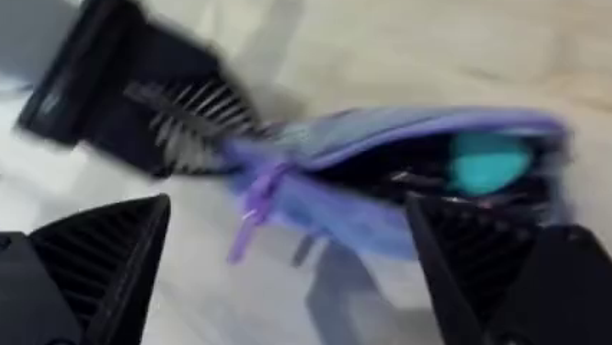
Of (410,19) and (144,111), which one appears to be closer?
(144,111)

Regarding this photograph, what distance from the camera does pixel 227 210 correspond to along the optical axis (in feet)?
1.333

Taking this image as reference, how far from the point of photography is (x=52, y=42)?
26.5cm

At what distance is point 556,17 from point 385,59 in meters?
0.114

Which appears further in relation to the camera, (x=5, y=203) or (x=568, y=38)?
(x=5, y=203)

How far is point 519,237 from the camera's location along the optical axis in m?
0.148

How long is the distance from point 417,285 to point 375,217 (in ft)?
0.319

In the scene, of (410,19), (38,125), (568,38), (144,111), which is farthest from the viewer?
(410,19)

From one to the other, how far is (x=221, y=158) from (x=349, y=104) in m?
0.116

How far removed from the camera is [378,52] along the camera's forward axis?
390 millimetres

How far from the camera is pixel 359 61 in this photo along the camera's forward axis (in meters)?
0.393

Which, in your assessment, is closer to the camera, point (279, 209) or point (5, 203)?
point (279, 209)

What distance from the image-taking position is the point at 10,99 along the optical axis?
507mm

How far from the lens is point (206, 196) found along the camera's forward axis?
415 mm

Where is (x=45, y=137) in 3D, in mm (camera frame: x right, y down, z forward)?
(-138, -19, 271)

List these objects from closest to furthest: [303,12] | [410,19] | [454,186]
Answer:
1. [454,186]
2. [410,19]
3. [303,12]

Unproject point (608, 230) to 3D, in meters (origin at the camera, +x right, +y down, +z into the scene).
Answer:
(0.179, 0.034, 0.322)

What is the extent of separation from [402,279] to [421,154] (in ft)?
0.283

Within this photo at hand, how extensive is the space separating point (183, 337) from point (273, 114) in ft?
0.605

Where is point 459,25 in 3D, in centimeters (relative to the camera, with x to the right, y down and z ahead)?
(10.7, -10.4, 37.4)

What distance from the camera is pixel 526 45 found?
0.356 m

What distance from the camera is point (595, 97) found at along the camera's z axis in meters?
0.337

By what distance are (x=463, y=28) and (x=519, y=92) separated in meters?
0.061
